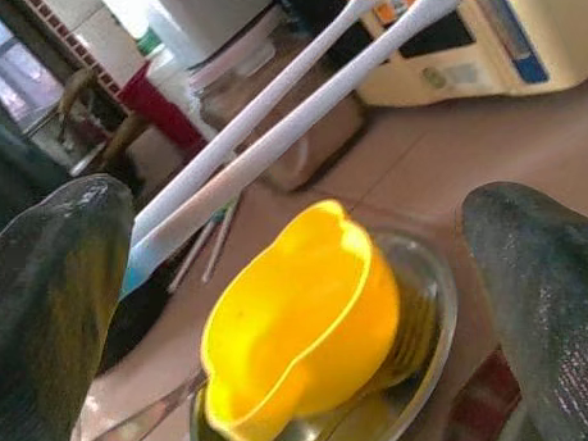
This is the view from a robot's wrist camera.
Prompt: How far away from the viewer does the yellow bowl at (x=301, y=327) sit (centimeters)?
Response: around 29.9 centimeters

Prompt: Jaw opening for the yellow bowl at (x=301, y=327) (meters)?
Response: around 0.108 meters

